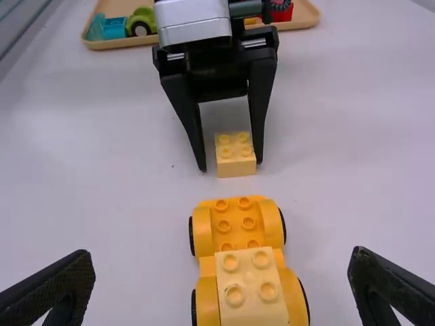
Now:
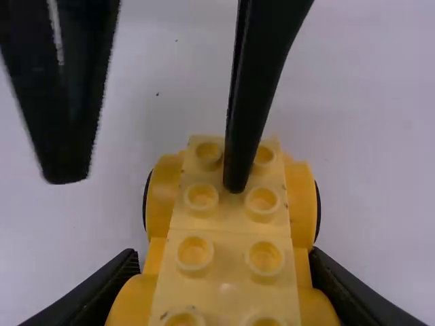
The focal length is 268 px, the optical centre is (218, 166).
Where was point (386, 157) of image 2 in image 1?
[327, 191]
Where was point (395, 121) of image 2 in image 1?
[330, 163]
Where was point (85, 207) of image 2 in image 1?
[147, 258]
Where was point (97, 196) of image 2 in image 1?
[152, 249]
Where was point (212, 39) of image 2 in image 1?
hidden
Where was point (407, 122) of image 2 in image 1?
[338, 163]
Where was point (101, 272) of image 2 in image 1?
on the gripper
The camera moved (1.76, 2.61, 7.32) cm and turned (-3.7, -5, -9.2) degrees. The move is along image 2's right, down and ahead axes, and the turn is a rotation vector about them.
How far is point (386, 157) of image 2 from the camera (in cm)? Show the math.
Same point in image 1: (327, 191)
Lens distortion: small
With the camera's turn undone = (327, 191) rotated by (3.7, 5, 9.2) degrees = (350, 194)
Parallax in y = 194 - 157 = 37 px
Pixels from centre = 194 - 166 = 28 px
Depth = (focal length * move down - pixels from centre * move ahead) / parallax = (268 * 2.61 - 28 * 7.32) / 37 = (699.48 - 204.96) / 37 = 494.52 / 37 = 13.4 cm
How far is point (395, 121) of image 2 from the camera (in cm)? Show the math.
Same point in image 1: (330, 163)
Lens distortion: small
With the camera's turn undone = (330, 163) rotated by (3.7, 5, 9.2) degrees = (359, 166)
Parallax in y = 166 - 121 = 45 px
Pixels from centre = 166 - 166 = 0 px
Depth = (focal length * move down - pixels from centre * move ahead) / parallax = (268 * 2.61 - 0 * 7.32) / 45 = (699.48 - 0) / 45 = 699.48 / 45 = 15.5 cm
